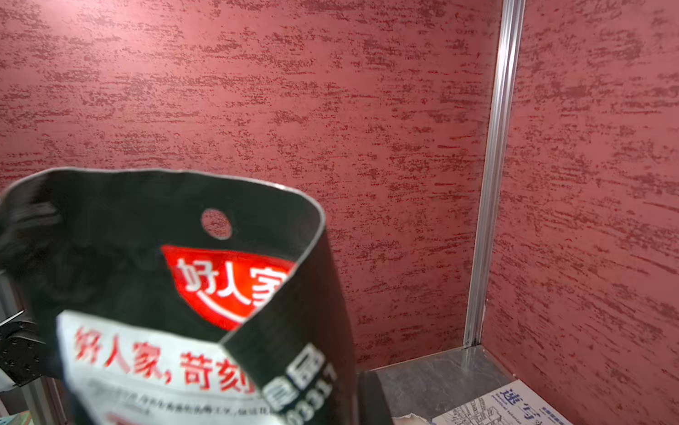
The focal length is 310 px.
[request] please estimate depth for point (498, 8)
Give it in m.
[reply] 0.681 m.
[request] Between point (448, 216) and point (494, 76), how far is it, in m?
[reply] 0.331 m.
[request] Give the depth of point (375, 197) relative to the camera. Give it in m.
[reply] 0.718 m.
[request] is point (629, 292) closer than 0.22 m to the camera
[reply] No.
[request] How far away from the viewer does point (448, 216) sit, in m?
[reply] 0.785 m.
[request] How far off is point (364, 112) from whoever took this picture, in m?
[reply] 0.662 m.
